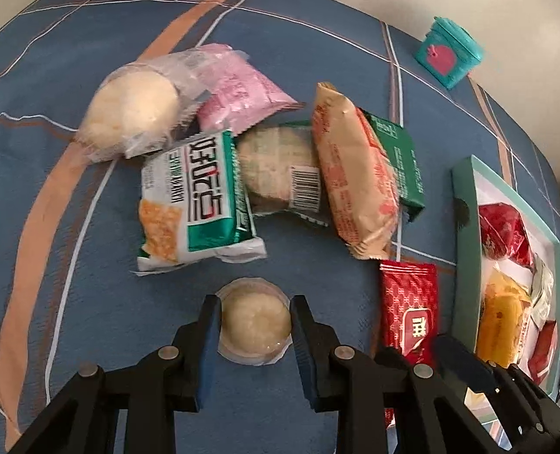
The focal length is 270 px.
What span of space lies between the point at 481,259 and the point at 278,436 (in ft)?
0.608

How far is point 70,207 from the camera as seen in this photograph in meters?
0.127

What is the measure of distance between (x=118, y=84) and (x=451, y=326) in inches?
10.80

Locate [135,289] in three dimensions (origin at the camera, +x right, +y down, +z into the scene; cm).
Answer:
(-7.8, 3.4, 12.6)

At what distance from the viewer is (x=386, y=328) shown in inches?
5.90

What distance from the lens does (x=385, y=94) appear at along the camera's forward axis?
0.229m

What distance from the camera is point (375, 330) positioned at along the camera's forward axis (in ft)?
0.504

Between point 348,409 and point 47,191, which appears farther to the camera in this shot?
point 47,191

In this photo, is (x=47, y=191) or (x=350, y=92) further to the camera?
(x=350, y=92)

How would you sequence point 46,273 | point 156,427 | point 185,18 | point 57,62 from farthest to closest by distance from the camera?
1. point 185,18
2. point 57,62
3. point 46,273
4. point 156,427

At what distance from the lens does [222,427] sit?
0.372 feet

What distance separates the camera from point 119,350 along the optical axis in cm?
11.3

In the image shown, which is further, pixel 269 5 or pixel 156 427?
pixel 269 5

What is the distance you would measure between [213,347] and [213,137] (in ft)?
0.309

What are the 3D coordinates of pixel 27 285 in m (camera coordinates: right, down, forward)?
(-0.150, 0.035, 0.103)

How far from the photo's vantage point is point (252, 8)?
0.235 metres

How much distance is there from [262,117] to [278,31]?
0.529ft

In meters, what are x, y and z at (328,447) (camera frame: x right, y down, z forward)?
(0.034, 0.135, 0.121)

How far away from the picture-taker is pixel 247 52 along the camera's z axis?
0.656ft

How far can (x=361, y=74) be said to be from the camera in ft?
0.756

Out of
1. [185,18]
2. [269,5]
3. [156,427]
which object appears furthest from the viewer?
[269,5]

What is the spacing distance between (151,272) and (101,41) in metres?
0.246

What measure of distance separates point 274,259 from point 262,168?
5.2 cm
